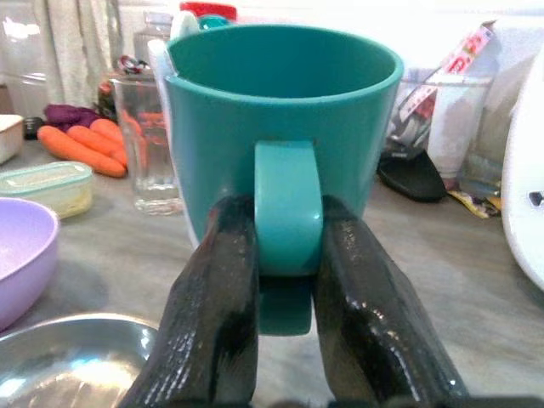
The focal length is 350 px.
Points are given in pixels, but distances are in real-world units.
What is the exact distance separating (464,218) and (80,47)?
964 millimetres

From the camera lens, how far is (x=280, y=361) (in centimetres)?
22.1

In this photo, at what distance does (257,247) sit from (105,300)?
0.794ft

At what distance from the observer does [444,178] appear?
0.467m

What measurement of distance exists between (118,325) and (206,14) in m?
0.582

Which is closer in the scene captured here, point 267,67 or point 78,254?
point 267,67

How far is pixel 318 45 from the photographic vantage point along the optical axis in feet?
0.460

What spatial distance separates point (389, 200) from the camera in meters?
0.463

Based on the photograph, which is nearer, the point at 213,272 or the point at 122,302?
the point at 213,272

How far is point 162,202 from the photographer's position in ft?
1.338

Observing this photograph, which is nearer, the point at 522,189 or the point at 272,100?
the point at 272,100

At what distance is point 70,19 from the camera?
86.5cm

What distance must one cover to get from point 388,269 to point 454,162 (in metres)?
0.475

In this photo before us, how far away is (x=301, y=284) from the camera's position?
8.0 cm

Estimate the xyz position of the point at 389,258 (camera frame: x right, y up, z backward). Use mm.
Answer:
(23, -12, -68)

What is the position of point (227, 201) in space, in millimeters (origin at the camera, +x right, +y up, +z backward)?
(-11, 0, -86)

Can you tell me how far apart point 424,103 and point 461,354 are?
1.158 feet

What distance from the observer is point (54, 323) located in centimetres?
20.5

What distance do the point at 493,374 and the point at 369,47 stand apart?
0.224m

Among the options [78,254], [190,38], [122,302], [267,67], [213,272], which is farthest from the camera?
[78,254]

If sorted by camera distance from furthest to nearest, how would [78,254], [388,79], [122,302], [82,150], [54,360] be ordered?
[82,150] → [78,254] → [122,302] → [54,360] → [388,79]

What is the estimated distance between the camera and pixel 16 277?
198mm

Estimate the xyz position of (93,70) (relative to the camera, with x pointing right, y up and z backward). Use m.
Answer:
(-0.466, 0.342, -0.909)
